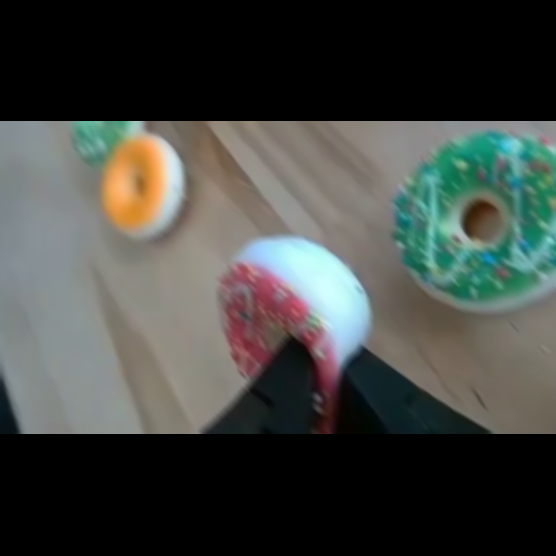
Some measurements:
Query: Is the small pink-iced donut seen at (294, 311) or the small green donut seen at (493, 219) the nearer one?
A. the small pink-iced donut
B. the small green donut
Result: A
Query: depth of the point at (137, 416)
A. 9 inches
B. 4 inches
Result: A
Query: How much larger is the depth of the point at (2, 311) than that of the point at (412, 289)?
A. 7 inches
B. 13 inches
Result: A
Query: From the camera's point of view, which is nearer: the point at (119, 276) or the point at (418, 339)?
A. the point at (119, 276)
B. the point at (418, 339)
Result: B
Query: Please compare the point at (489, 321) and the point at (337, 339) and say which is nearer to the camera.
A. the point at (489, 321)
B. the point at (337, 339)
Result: B
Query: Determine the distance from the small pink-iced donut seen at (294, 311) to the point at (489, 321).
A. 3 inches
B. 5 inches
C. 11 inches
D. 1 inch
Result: A
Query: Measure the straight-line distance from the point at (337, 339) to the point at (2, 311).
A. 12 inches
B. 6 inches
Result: A
